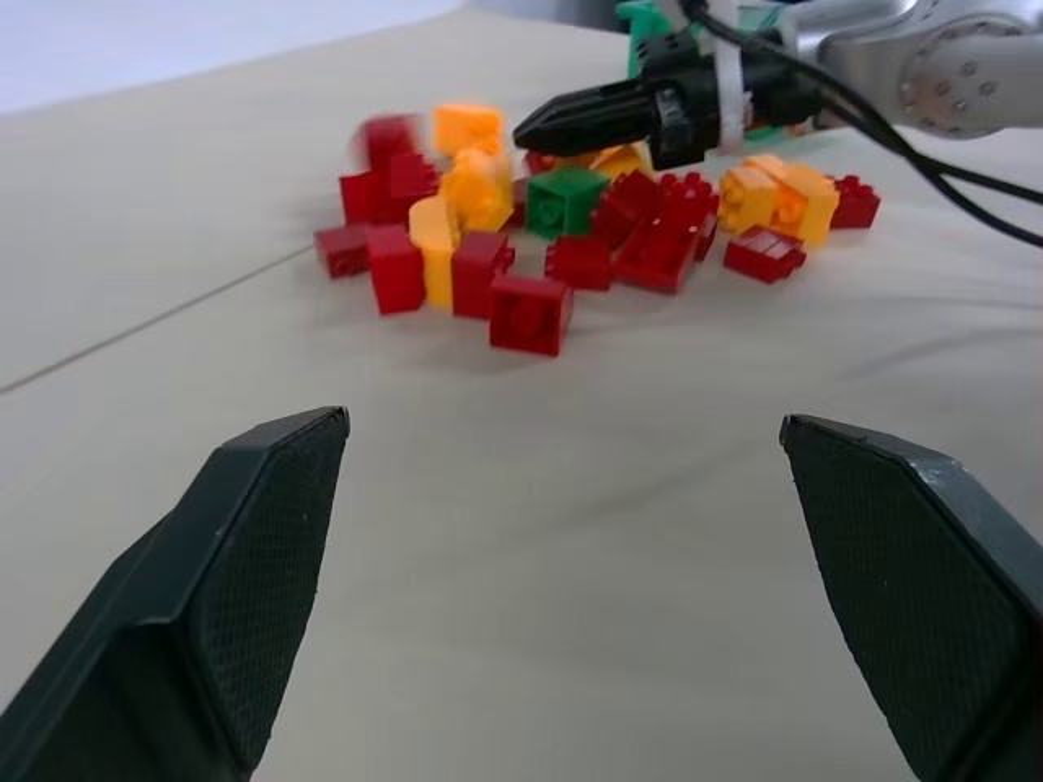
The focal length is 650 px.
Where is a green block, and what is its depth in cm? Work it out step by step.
Position in the image: (566, 199)
Opposite edges: (525, 203), (597, 203)
Apparent size = 597 − 525 = 72 px
Physical size ≈ 4.0 cm
Distance from the camera = focal length × physical size / apparent size = 650 × 4.0 / 72 = 36.1 cm
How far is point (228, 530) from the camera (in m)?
0.063
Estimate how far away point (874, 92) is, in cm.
30.9
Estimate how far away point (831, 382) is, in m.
0.267
